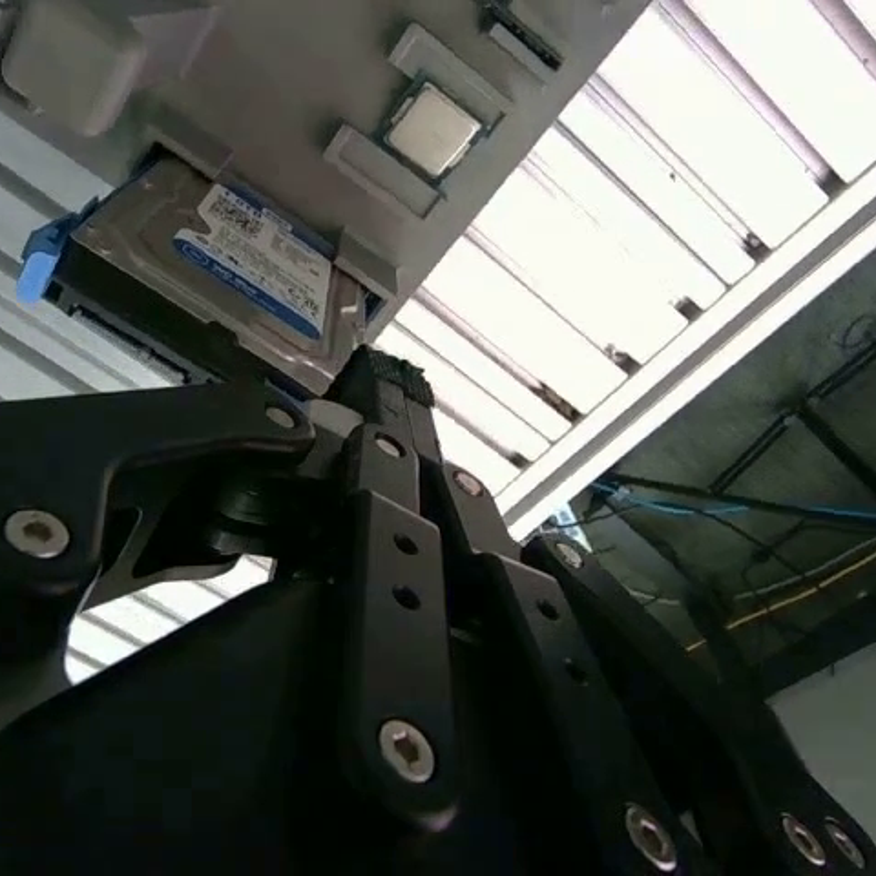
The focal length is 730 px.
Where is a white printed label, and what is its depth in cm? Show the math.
Location: (250, 250)
Endpoints: (203, 218), (327, 299)
Span in the image = sqrt((327 - 203)**2 + (299 - 218)**2) = 148 px
Actual span ~ 5.5 cm
Depth = focal length * actual span / span in the image = 730 * 5.5 / 148 = 27.1 cm
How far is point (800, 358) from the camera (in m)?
1.262
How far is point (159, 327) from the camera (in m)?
0.214
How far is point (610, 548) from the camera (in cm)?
146.4
